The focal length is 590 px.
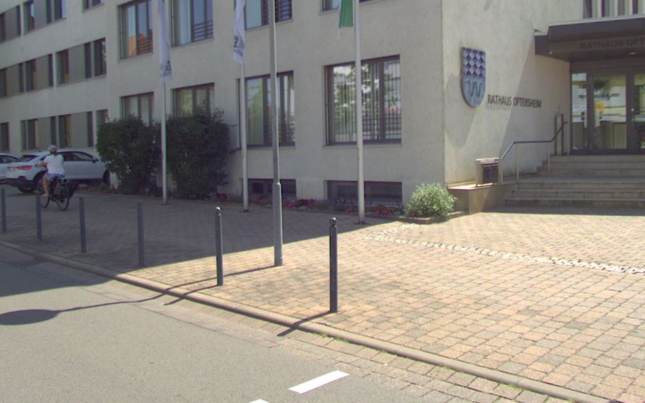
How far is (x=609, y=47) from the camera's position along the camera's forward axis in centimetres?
1501

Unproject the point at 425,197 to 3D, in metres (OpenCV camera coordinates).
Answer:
(2.00, -0.08, 11.59)

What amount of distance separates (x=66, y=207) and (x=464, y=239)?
10.7 metres

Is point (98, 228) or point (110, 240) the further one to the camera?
point (98, 228)

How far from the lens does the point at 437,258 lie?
8.41 m

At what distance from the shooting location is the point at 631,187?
43.2 ft

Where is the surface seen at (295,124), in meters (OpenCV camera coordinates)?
(-0.74, -2.04, 15.99)

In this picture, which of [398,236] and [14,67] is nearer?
[398,236]

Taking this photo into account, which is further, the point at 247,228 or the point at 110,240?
the point at 247,228

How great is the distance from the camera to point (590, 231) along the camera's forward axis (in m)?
10.2

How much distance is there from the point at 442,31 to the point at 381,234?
182 inches

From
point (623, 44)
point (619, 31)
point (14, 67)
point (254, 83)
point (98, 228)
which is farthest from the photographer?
point (14, 67)

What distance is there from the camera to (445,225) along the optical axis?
11164 mm

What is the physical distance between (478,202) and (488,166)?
2.91ft

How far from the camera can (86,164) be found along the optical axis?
2240 cm

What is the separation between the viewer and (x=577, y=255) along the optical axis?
326 inches

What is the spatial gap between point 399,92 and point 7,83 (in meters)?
34.0

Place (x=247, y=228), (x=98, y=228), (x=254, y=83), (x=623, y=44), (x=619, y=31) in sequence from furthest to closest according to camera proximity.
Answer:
1. (x=254, y=83)
2. (x=623, y=44)
3. (x=619, y=31)
4. (x=98, y=228)
5. (x=247, y=228)

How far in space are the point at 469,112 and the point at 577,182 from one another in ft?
10.3

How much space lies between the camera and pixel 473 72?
1302 cm

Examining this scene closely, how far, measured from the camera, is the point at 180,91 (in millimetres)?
18935

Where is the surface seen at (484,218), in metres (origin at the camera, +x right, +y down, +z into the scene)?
(3.26, 0.33, 12.01)

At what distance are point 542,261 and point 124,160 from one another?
45.0ft
